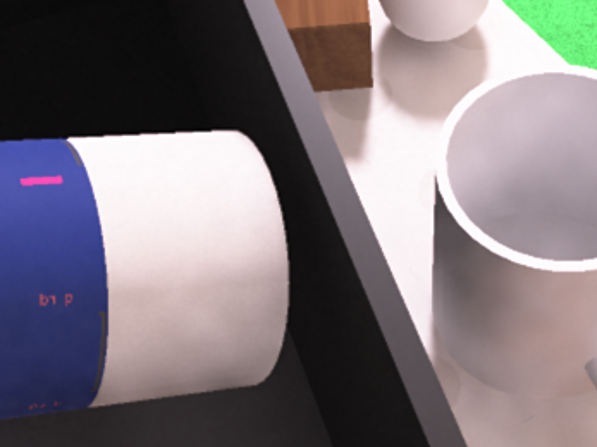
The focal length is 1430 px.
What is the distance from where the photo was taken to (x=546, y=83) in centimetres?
42.5

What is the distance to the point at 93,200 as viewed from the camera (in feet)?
0.979

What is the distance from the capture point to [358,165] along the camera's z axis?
1.656 feet

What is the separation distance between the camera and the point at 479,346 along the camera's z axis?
0.439 m
